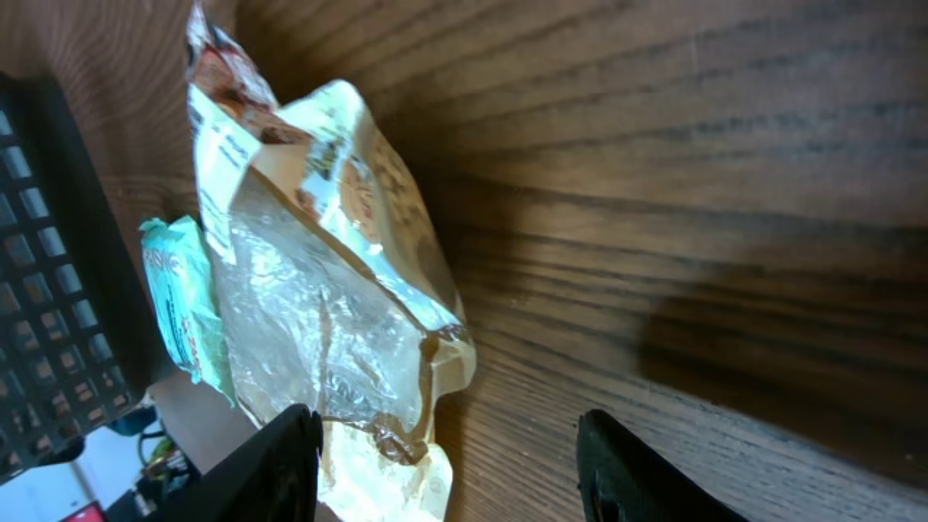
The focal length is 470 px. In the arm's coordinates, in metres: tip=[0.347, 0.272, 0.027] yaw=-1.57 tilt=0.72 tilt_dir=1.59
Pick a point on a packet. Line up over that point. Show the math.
Packet: pixel (350, 341)
Spot straight below the gripper: (552, 352)
Offset right in the picture ≈ -0.049 m
Offset up in the picture ≈ -0.005 m (as if seen from straight overhead; perspective puts the point's pixel above the landing spot)
Picture right, in the arm's axes = (cos(yaw), sin(yaw)) = (cos(-1.57), sin(-1.57)) = (0.001, -1.000)
Picture up, in the arm's axes = (-sin(yaw), cos(yaw)) = (1.000, 0.001)
Move = offset right × picture right + offset up × picture up = -0.049 × (0.001, -1.000) + (-0.005) × (1.000, 0.001) = (-0.005, 0.049) m
Goal = tip + move = (0.347, 0.272) + (-0.005, 0.049) = (0.342, 0.321) m
Distance to move = √((-0.005)² + 0.049²) = 0.049 m
Lined up before moving (within 0.02 m)? 0.049 ≥ 0.02, so no
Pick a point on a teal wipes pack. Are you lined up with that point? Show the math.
Teal wipes pack: pixel (179, 270)
Spot straight below the gripper: (552, 352)
Offset right in the picture ≈ -0.234 m
Offset up in the picture ≈ -0.049 m (as if seen from straight overhead; perspective puts the point's pixel above the landing spot)
Picture right, in the arm's axes = (cos(yaw), sin(yaw)) = (cos(-1.57), sin(-1.57)) = (0.001, -1.000)
Picture up, in the arm's axes = (-sin(yaw), cos(yaw)) = (1.000, 0.001)
Move = offset right × picture right + offset up × picture up = -0.234 × (0.001, -1.000) + (-0.049) × (1.000, 0.001) = (-0.049, 0.234) m
Goal = tip + move = (0.347, 0.272) + (-0.049, 0.234) = (0.298, 0.506) m
Distance to move = √((-0.049)² + 0.234²) = 0.239 m
Lined up (within 0.02 m)? 0.239 ≥ 0.02, so no
